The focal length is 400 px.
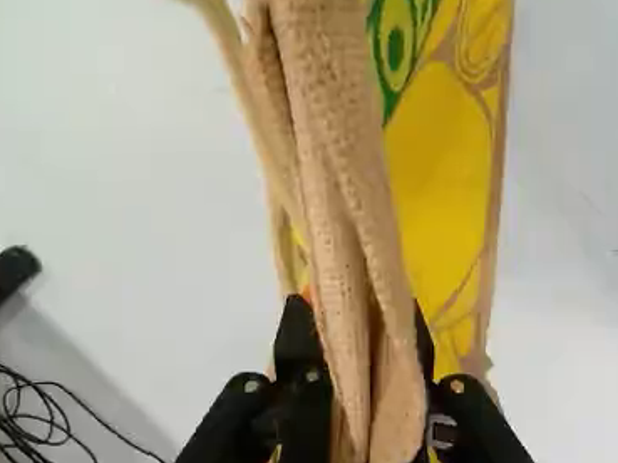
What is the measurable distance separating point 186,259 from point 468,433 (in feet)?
2.284

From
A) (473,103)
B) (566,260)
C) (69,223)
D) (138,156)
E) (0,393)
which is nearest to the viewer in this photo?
(473,103)

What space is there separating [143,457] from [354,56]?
1.159 metres

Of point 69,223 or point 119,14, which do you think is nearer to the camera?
point 119,14

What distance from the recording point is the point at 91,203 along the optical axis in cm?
77.0

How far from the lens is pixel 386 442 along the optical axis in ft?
0.356

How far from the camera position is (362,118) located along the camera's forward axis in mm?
91

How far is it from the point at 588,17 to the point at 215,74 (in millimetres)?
510

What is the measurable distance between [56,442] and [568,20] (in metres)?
1.389

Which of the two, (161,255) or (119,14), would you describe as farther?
(161,255)

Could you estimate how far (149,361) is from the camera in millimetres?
880

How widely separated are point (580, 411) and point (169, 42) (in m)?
0.889

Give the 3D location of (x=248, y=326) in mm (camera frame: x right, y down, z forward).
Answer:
(-110, 176, 770)

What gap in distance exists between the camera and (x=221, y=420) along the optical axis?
0.390 feet

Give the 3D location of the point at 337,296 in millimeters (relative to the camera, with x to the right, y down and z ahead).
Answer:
(8, 17, 103)

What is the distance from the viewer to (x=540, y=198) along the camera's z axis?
21.27 inches

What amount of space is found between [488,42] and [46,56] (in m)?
0.725

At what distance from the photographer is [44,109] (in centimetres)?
72.5

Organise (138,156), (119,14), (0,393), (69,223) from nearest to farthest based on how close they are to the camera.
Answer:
(119,14), (138,156), (69,223), (0,393)

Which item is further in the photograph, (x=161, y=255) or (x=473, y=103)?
(x=161, y=255)

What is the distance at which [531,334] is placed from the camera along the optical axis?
61.6cm

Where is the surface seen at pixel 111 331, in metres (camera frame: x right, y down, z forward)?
(-0.403, 0.205, 0.879)

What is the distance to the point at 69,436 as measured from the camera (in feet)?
3.486
